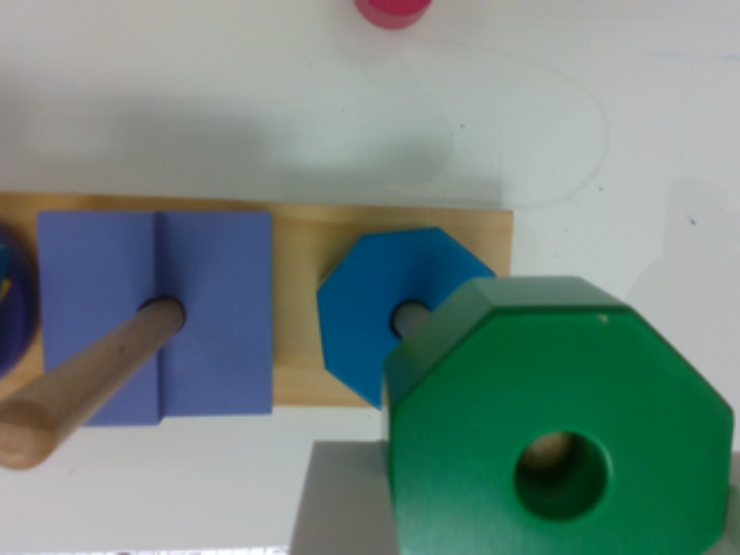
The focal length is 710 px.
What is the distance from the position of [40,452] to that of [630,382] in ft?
0.32

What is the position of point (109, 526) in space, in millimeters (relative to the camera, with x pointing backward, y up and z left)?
(-320, -112, 117)

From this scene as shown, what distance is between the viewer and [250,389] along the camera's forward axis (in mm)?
266

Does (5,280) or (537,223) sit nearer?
(5,280)

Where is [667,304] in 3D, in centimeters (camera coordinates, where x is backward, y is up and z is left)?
(-32.6, -1.3, -13.5)

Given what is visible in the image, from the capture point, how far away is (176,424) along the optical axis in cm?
31.8

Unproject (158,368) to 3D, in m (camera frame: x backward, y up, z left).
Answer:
(-0.255, -0.033, 0.076)

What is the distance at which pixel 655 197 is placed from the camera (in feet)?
1.05

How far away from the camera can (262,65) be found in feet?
0.99

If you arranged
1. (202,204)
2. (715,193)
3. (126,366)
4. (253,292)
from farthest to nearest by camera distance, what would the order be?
1. (715,193)
2. (202,204)
3. (253,292)
4. (126,366)

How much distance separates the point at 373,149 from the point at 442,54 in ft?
0.17

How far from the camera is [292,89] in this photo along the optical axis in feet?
1.00

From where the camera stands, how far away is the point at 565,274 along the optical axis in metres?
0.32

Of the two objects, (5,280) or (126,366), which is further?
(5,280)

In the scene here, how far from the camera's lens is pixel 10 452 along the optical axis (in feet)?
0.40

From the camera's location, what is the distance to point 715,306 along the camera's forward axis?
0.33 meters

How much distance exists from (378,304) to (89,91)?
153 mm

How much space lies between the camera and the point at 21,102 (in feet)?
0.98

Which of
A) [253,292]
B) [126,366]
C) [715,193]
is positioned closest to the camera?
[126,366]

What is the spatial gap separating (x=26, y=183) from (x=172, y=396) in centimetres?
11.7

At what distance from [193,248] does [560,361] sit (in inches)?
7.26

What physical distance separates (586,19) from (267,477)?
24.7 cm
